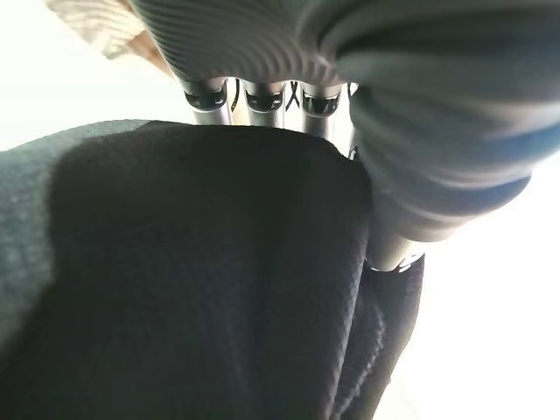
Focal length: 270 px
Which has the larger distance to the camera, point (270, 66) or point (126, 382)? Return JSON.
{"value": "point (270, 66)"}
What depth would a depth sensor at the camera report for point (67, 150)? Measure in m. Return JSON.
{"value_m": 0.062}
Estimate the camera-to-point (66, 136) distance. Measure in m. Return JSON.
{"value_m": 0.067}
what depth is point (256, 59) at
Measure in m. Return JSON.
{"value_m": 0.065}
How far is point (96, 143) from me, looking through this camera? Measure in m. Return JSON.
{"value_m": 0.064}
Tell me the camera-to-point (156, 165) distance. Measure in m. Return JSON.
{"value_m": 0.062}
